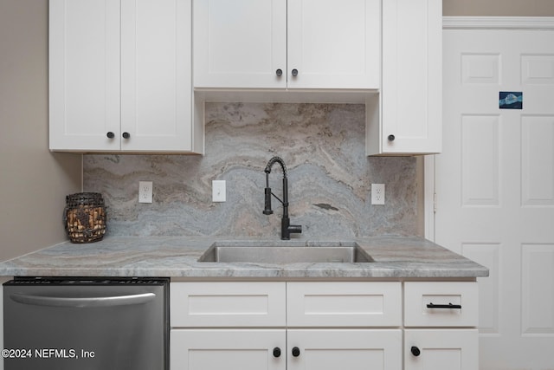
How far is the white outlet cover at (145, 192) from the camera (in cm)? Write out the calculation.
Edge pixels: (145, 181), (145, 203)
Real span ≈ 12.5 cm
Span in pixels = 203 − 181 = 22 px
Focal length ≈ 350 px
Depth = focal length × real span / span in pixels = 350 × 12.5 / 22 = 198.9 cm
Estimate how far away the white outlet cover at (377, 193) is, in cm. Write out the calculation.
Edge pixels: (378, 183), (378, 205)
Real span ≈ 12.0 cm
Span in pixels = 205 − 183 = 22 px
Depth = focal length × real span / span in pixels = 350 × 12.0 / 22 = 190.9 cm
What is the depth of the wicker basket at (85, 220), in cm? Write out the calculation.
Edge pixels: (85, 192), (85, 243)
Real span ≈ 25.6 cm
Span in pixels = 243 − 192 = 51 px
Depth = focal length × real span / span in pixels = 350 × 25.6 / 51 = 175.7 cm
